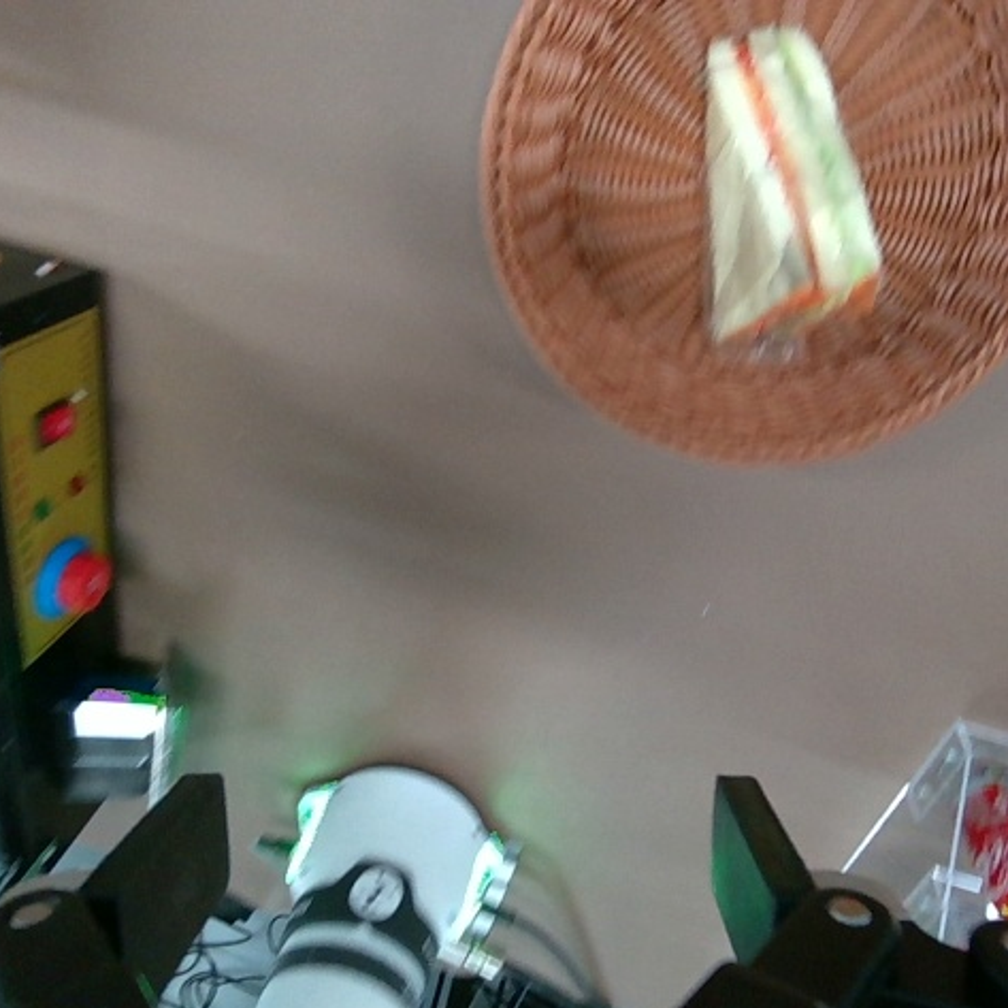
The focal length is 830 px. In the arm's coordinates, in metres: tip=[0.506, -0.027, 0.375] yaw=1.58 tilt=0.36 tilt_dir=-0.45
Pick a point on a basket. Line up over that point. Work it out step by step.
Basket: at (578, 318)
Spot straight below the gripper: (614, 325)
Error right in the picture ~ -0.020 m
Error up in the picture ~ 0.005 m
Picture right, in the arm's axes = (cos(yaw), sin(yaw)) = (cos(1.58), sin(1.58)) = (-0.009, 1.000)
Picture up, in the arm's axes = (-sin(yaw), cos(yaw)) = (-1.000, -0.009)
Move = error right * picture right + error up * picture up = -0.020 * (-0.009, 1.000) + 0.005 * (-1.000, -0.009) = (-0.005, -0.020) m
Target = tip + move = (0.506, -0.027) + (-0.005, -0.020) = (0.501, -0.047) m
Length of the move = sqrt((-0.005)**2 + (-0.020)**2) = 0.021 m
Lined up before the move (within 0.02 m)? 0.021 >= 0.02, so no
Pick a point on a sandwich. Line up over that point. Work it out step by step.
Sandwich: at (791, 184)
Spot straight below the gripper: (614, 325)
Error right in the picture ~ 0.080 m
Error up in the picture ~ 0.085 m
Picture right, in the arm's axes = (cos(yaw), sin(yaw)) = (cos(1.58), sin(1.58)) = (-0.009, 1.000)
Picture up, in the arm's axes = (-sin(yaw), cos(yaw)) = (-1.000, -0.009)
Move = error right * picture right + error up * picture up = 0.080 * (-0.009, 1.000) + 0.085 * (-1.000, -0.009) = (-0.086, 0.079) m
Target = tip + move = (0.506, -0.027) + (-0.086, 0.079) = (0.420, 0.052) m
Length of the move = sqrt((-0.086)**2 + 0.079**2) = 0.117 m
Lined up before the move (within 0.02 m)? 0.117 >= 0.02, so no
